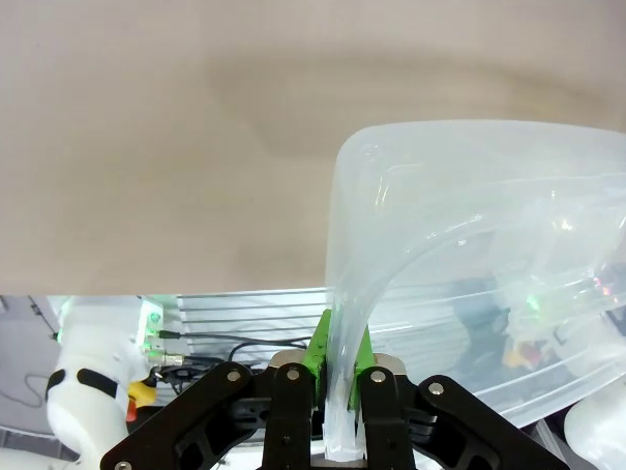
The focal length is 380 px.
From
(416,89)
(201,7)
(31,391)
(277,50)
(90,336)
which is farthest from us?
(31,391)

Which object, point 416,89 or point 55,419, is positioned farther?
point 55,419

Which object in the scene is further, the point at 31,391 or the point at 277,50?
the point at 31,391

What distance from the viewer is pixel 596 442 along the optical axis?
16.26 inches

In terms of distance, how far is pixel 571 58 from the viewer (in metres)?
0.291

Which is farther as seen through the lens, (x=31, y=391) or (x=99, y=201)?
(x=31, y=391)

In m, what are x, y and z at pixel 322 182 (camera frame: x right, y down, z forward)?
(0.008, -0.048, 0.339)

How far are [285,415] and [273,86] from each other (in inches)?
9.96

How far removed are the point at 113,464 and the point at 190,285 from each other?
325mm

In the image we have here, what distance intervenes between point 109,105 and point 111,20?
7.1 cm

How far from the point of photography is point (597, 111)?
0.330 metres

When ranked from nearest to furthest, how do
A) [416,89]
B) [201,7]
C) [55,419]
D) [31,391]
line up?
[201,7] < [416,89] < [55,419] < [31,391]

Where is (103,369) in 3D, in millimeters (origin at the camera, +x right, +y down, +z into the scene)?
(-274, 173, 416)

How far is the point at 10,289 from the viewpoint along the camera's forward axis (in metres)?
0.346

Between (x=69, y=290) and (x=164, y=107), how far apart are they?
0.799 feet

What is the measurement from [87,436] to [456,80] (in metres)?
0.537

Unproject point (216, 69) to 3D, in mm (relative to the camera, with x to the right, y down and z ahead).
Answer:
(-75, -128, 265)

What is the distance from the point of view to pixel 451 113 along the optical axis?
0.316 meters

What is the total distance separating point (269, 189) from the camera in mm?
335

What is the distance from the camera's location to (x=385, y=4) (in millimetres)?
253

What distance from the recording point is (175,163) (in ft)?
0.997

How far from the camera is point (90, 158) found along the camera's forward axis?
0.936ft

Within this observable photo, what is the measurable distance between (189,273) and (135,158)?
0.136 meters
